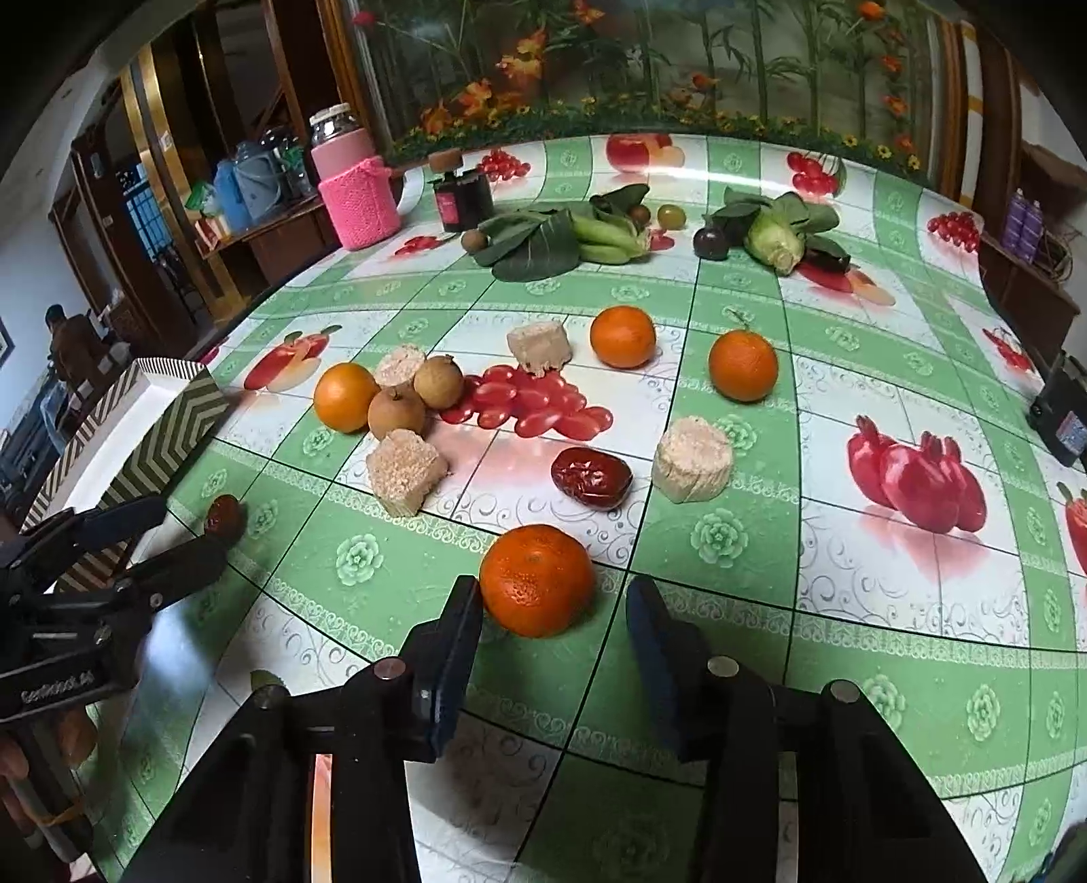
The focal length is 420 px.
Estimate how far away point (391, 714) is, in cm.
6.7
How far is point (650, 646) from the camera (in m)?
0.091
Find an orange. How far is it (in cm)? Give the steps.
Location: (537, 577)
Opposite edges: (504, 627), (566, 534)
Apparent size = √((566 - 504)² + (627 - 534)²) = 112 px
Real size ≈ 3.1 cm
Distance = focal length · real size / apparent size = 420 · 3.1 / 112 = 11.6 cm
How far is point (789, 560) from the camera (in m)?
0.125
